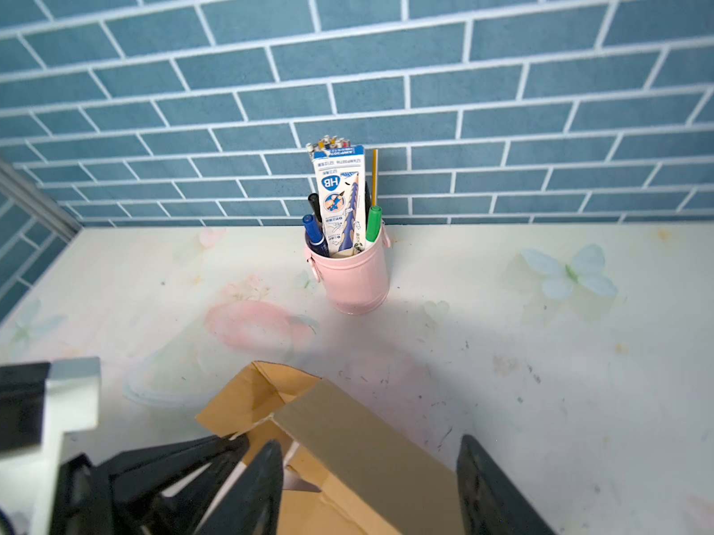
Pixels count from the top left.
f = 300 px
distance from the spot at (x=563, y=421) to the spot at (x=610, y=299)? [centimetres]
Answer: 17.3 cm
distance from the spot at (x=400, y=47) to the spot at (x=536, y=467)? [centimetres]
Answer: 43.4 cm
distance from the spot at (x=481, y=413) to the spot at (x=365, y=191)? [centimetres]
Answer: 26.7 cm
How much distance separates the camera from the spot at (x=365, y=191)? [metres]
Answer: Looks like 0.347 m.
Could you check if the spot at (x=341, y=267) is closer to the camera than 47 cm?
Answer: Yes.
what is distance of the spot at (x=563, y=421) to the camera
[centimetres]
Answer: It's roughly 30.9 cm from the lens.
